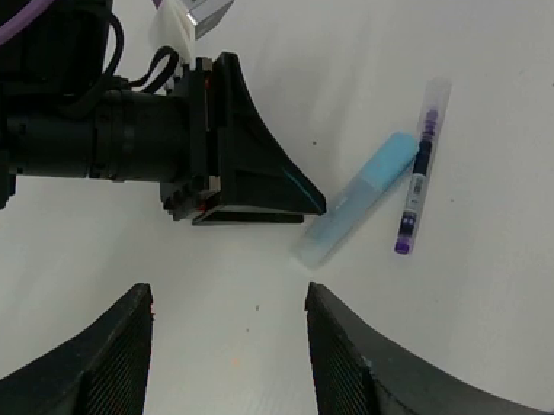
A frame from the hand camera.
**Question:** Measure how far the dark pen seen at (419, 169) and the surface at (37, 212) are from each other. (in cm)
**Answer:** approx 33.2 cm

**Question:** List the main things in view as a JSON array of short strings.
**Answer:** ["black robot arm with pointed gripper", "light blue and translucent stick-shaped object", "dark and purple pen", "black ribbed gripper fingers", "white surface"]

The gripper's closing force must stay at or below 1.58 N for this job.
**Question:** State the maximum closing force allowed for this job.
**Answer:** 1.58 N

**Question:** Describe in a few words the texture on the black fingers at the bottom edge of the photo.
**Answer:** Fine parallel ridges

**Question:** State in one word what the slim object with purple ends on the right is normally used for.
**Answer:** Writing

